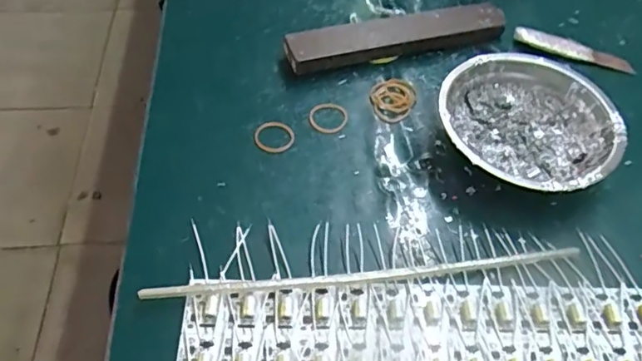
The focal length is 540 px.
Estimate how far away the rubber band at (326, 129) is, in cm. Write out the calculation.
Edge pixels: (308, 118), (348, 118)
Physical size ≈ 3.2 cm
Size in the image = 348 - 308 = 40 px
Distance from the camera = focal length * physical size / size in the image = 540 * 3.2 / 40 = 43.2 cm
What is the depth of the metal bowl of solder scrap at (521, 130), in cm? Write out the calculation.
Edge pixels: (443, 81), (621, 161)
Physical size ≈ 14.6 cm
Size in the image = sqrt((621 - 443)^2 + (161 - 81)^2) = 195 px
Distance from the camera = focal length * physical size / size in the image = 540 * 14.6 / 195 = 40.4 cm
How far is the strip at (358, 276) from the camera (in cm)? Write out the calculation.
Edge pixels: (137, 295), (567, 256)
Physical size ≈ 27.3 cm
Size in the image = sqrt((567 - 137)^2 + (295 - 256)^2) = 432 px
Distance from the camera = focal length * physical size / size in the image = 540 * 27.3 / 432 = 34.1 cm
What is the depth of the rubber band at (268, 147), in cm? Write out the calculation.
Edge pixels: (253, 137), (295, 137)
Physical size ≈ 3.2 cm
Size in the image = 295 - 253 = 42 px
Distance from the camera = focal length * physical size / size in the image = 540 * 3.2 / 42 = 41.1 cm
